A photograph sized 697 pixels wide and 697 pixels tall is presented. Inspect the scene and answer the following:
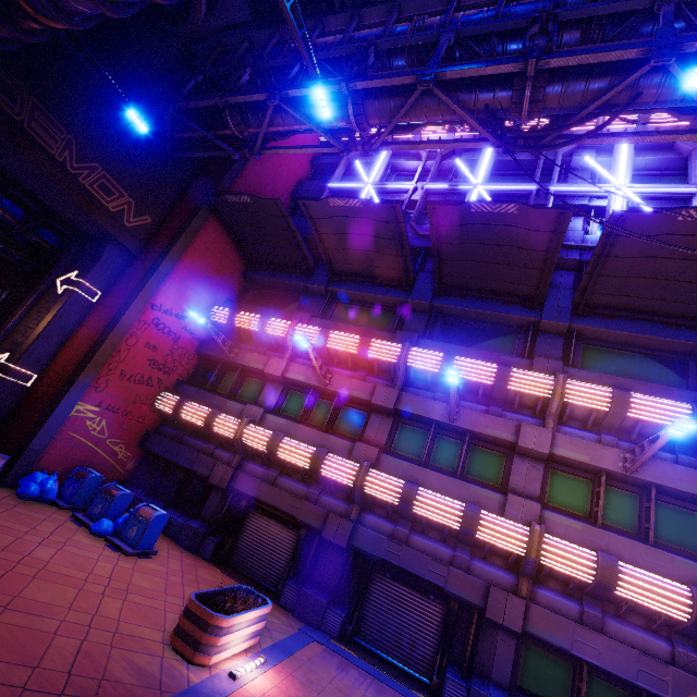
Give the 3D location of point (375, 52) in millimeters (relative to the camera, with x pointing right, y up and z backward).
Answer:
(905, 10029, -11820)

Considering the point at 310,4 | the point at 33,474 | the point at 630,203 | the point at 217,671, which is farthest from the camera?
the point at 630,203

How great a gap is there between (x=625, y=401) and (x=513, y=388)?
9.76 feet

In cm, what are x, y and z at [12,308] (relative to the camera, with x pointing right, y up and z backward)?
(-1511, 179, -1567)

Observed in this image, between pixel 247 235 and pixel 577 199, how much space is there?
1468 centimetres

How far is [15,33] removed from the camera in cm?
861

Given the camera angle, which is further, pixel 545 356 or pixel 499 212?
pixel 545 356

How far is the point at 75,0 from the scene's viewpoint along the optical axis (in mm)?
7520

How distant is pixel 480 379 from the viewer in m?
12.0

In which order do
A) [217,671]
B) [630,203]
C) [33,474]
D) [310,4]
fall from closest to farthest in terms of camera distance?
[217,671]
[33,474]
[310,4]
[630,203]

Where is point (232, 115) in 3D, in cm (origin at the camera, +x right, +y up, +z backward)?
(-427, 856, -1284)

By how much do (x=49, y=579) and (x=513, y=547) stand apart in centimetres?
1080

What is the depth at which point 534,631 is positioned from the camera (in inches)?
348

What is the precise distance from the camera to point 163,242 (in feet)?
49.6

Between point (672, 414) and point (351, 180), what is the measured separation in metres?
18.7

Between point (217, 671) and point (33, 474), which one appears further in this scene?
point (33, 474)

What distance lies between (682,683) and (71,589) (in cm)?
1334

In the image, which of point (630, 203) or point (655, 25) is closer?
point (655, 25)

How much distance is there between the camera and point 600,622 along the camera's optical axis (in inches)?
344

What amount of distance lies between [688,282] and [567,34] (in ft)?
25.7

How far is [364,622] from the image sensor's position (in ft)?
34.1

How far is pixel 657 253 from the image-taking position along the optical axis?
9.80 meters

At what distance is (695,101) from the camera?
7984 millimetres
